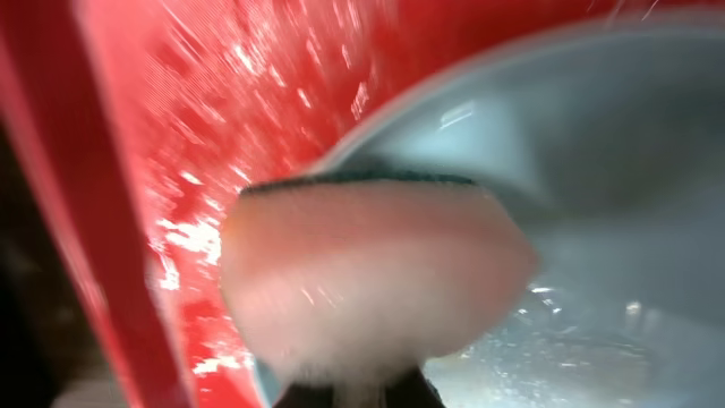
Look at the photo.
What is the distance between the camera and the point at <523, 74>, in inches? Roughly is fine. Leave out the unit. 3
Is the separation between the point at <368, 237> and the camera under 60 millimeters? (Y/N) N.
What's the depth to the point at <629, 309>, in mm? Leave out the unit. 119
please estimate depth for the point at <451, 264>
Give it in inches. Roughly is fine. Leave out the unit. 3
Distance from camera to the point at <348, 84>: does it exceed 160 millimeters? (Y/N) N.
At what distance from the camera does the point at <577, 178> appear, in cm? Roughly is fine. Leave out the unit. 10
